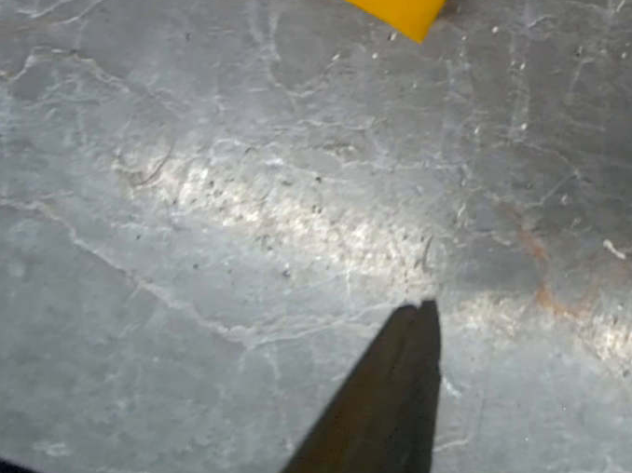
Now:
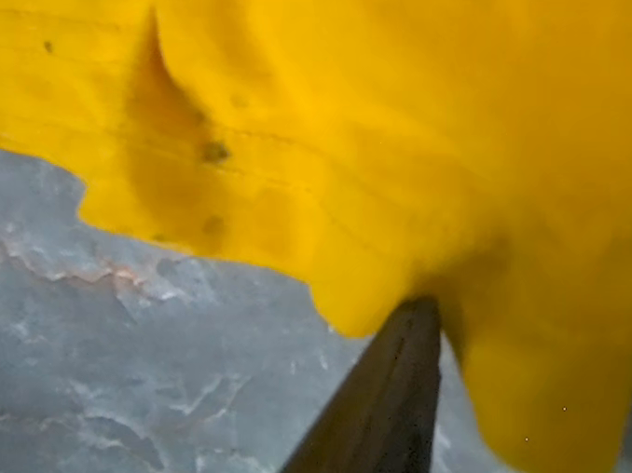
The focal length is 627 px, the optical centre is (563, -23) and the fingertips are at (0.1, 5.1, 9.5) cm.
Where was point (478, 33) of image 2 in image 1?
out of view
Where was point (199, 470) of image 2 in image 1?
[27, 66]
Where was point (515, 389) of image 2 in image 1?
out of view
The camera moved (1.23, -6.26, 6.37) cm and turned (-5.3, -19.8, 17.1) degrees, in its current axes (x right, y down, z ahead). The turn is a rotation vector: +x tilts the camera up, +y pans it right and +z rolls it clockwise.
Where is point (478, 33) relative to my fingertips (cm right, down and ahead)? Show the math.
Match in image 1: out of view, so can't triangulate
Estimated depth ~ 8.8 cm
Right of the camera = (x - centre x) * depth / focal length = (478 - 563) * 8.8 / 627 = -1.2 cm
Down from the camera = (y - centre y) * depth / focal length = (33 - (-23)) * 8.8 / 627 = 0.8 cm
From the fingertips = (right, down, depth) - fingertips = (-1.2, 0.8, 8.8) - (0.1, 5.1, 9.5) = (-1.3, -4.3, -0.7) cm
Between the fingers? no
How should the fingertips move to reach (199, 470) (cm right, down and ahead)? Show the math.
Match in image 1: (27, 66)
Lens distortion: small
Without the rotation = (27, 66) rotated by (5.3, 19.8, -17.1) degrees = (358, 92)
Disparity in y = 92 - 470 = -378 px
Pixels from centre = 92 - (-23) = 115 px
Depth = (focal length * move down - pixels from centre * move ahead) / disparity = (627 * (-6.26) - 115 * 6.37) / (-378) = (-3925.02 - 732.55) / (-378) = -4657.57 / (-378) = 12.3 cm
Right of the camera ~ -7.1 cm
Down from the camera ~ 9.0 cm
From the fingertips = (right, down, depth) - fingertips = (-7.1, 9.0, 12.3) - (0.1, 5.1, 9.5) = (-7.2, 3.9, 2.8) cm
Between the fingers? no
